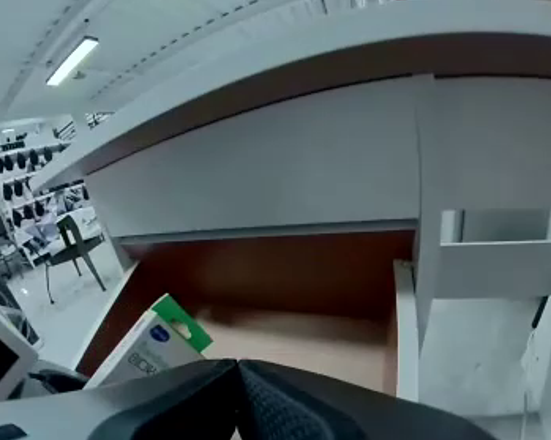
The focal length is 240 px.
What's the distance to the spot at (81, 286) from the camera position, in cm? A rough figure will do. Reply in plain English.
The depth at the spot at (81, 286) is 166cm.
What's the distance between the spot at (76, 229) and the spot at (86, 204), in cm? A rough figure will do. Reply in plain English.
The distance from the spot at (76, 229) to the spot at (86, 204) is 29cm.
Tell me: the spot at (86, 204) or the spot at (109, 51), which is nearer the camera? Reply in plain English.
In the comparison between the spot at (86, 204) and the spot at (109, 51), the closer to the camera is the spot at (86, 204).
